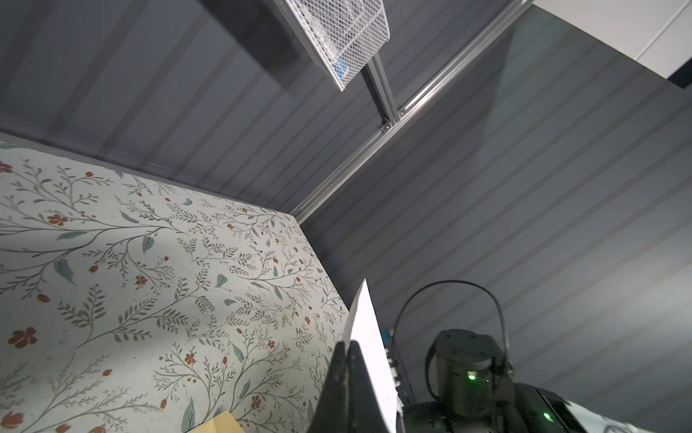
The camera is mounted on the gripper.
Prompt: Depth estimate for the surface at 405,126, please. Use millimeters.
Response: 781 mm

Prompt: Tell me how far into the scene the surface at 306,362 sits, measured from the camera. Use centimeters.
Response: 45.6 cm

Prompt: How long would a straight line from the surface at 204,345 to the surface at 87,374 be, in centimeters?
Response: 11.5 cm

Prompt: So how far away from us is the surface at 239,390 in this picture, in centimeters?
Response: 32.6 cm

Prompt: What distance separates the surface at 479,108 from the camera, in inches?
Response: 27.6 in

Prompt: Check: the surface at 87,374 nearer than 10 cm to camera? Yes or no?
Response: No

